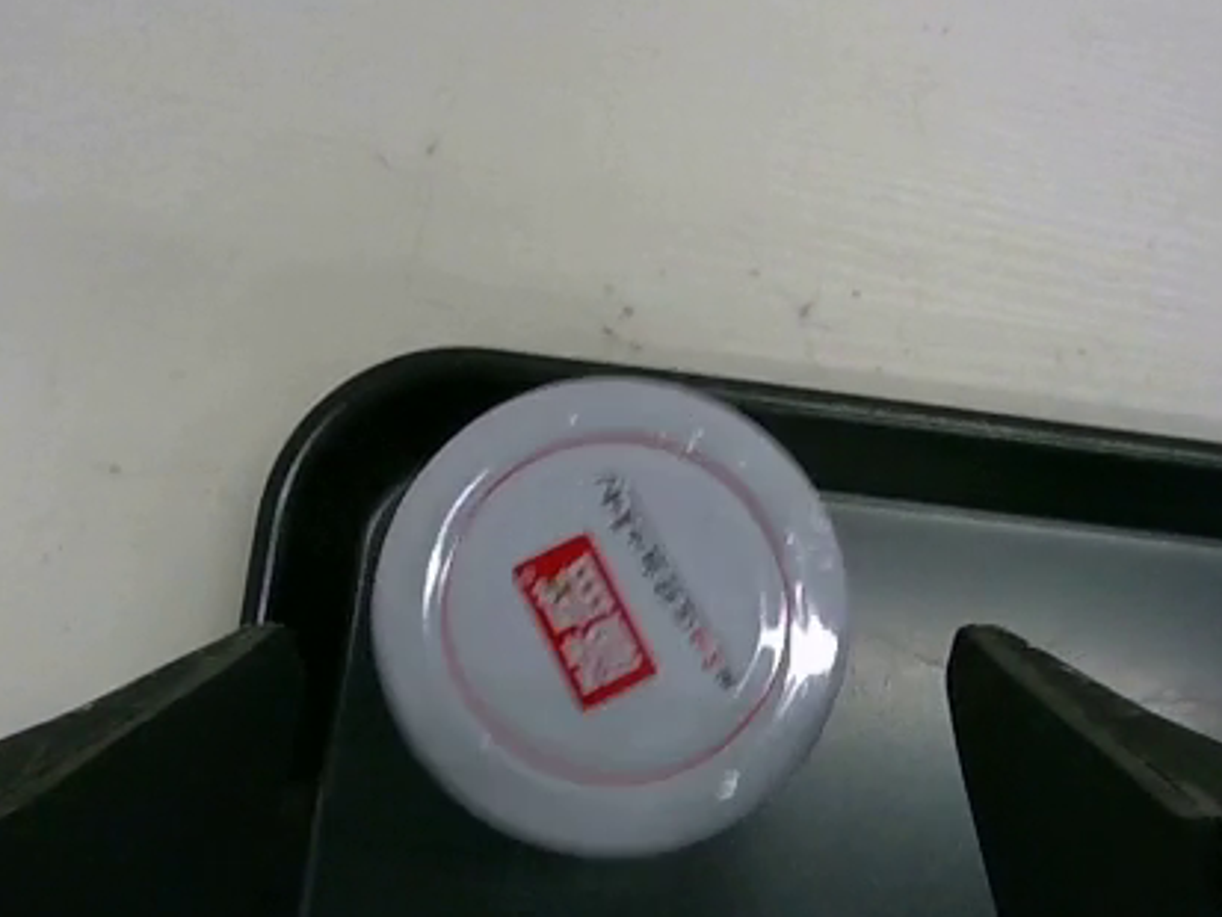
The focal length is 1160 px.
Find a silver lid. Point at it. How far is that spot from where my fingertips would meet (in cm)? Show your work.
Where the fingertips would meet: at (618, 654), depth ≈ 14.9 cm
Silver lid: at (608, 610), depth ≈ 14.6 cm
Ahead = object depth - fingertip depth = 14.6 - 14.9 = -0.3 cm
Right of the fingertips ≈ -0.1 cm
Down from the fingertips ≈ -0.6 cm
Total distance = √(ahead² + right² + down²) = √((-0.3)² + (-0.1)² + (-0.6)²) = 0.7 cm
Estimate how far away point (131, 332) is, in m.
0.245
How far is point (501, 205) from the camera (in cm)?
25.9
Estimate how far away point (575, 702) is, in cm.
14.4
